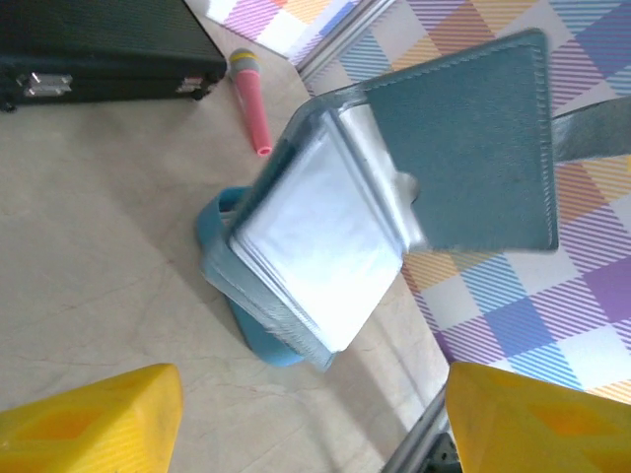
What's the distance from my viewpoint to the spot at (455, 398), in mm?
In this image, the depth of the spot at (455, 398) is roughly 88 mm.

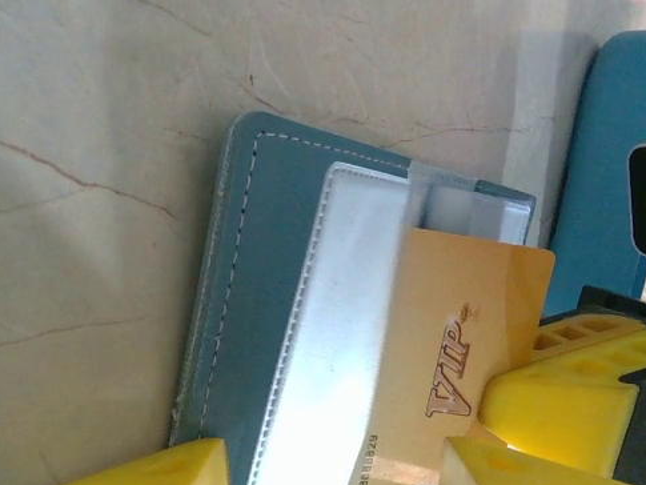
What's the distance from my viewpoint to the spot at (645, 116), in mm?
In this image, the depth of the spot at (645, 116) is roughly 245 mm.

